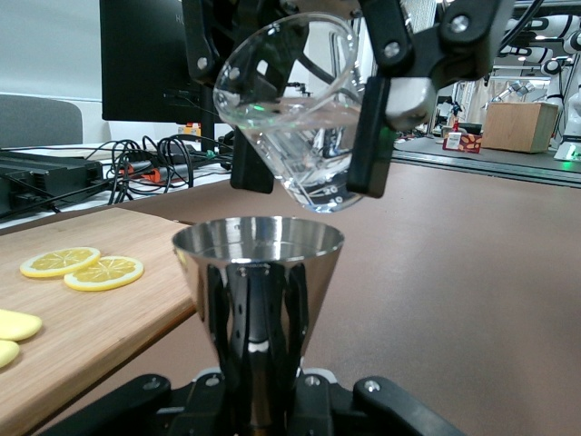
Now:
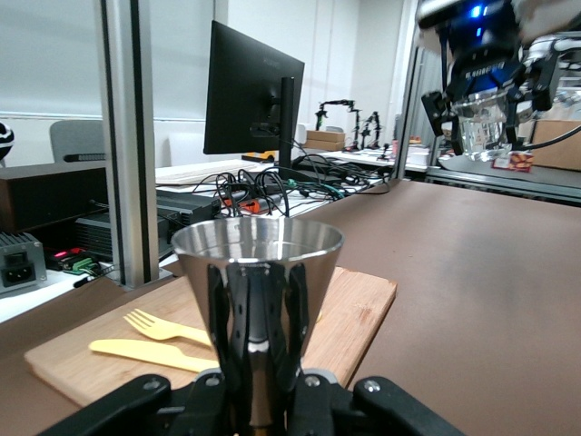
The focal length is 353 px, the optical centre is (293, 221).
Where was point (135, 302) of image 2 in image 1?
out of view
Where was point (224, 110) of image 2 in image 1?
[126, 70]
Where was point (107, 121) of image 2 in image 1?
out of view
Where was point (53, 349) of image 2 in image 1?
out of view
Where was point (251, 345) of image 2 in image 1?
moved
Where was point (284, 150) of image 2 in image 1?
[206, 120]
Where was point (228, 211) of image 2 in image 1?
[114, 178]
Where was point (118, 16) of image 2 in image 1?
out of view
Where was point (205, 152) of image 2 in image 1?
[104, 117]
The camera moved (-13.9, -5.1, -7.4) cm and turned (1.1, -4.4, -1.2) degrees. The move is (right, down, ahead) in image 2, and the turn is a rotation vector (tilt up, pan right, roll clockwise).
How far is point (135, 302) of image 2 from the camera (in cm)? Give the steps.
Match in image 1: out of view, so can't triangulate
Estimated depth ≈ 37.4 cm
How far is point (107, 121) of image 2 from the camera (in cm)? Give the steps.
Match in image 1: out of view, so can't triangulate
Estimated depth ≈ 37.6 cm
